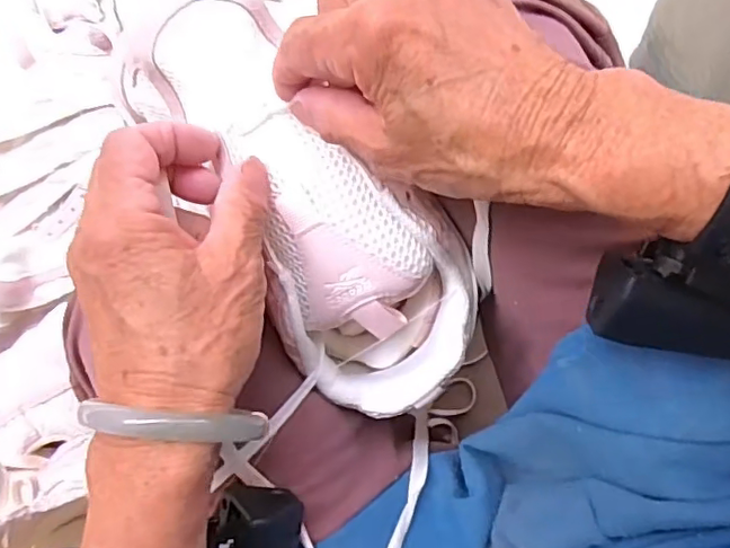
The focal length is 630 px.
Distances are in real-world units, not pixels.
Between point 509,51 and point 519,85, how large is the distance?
0.046ft

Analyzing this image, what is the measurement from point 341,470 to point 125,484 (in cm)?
12.2

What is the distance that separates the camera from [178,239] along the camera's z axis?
0.768 feet

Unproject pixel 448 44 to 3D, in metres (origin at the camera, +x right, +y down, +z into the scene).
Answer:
(0.027, -0.073, 0.198)

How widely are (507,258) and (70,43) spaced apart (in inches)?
22.58

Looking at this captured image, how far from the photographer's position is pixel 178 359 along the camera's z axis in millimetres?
214

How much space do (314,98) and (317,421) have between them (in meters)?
0.150

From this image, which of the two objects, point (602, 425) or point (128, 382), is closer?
point (128, 382)

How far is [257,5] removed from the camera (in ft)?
0.949

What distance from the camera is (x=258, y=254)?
0.239 meters

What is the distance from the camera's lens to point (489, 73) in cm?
19.8

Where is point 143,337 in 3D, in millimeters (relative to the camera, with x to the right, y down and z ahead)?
(-74, 21, 213)

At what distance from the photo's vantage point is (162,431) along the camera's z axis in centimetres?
21.1

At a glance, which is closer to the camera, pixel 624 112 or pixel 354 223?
pixel 624 112

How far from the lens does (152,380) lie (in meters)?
0.214

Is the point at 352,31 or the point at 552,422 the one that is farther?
the point at 552,422

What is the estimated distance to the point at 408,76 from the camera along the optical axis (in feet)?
0.657

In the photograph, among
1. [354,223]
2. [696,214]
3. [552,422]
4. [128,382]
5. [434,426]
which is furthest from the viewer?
[434,426]

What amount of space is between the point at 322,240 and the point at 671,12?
478mm

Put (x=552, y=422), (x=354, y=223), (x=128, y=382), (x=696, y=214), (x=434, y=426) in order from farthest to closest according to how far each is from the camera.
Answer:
(x=434, y=426)
(x=552, y=422)
(x=354, y=223)
(x=128, y=382)
(x=696, y=214)

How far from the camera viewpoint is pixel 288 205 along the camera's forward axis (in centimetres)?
26.9

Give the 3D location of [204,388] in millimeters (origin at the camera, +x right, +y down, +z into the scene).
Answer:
(-54, 39, 217)

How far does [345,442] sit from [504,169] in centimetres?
16.9
